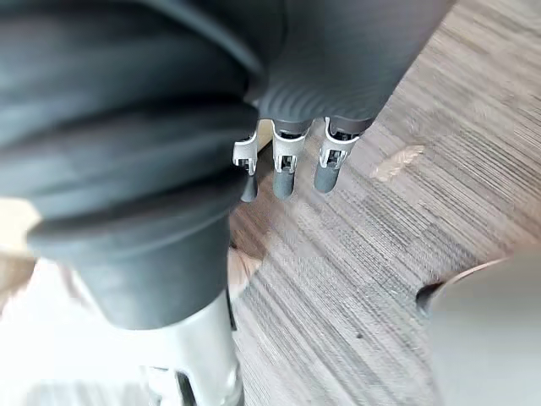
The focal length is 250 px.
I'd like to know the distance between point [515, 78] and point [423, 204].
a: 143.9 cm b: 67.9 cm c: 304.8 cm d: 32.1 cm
d
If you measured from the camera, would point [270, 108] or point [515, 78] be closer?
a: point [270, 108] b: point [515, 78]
a
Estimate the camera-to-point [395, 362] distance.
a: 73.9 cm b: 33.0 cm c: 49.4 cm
c
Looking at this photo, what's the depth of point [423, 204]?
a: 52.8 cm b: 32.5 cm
a
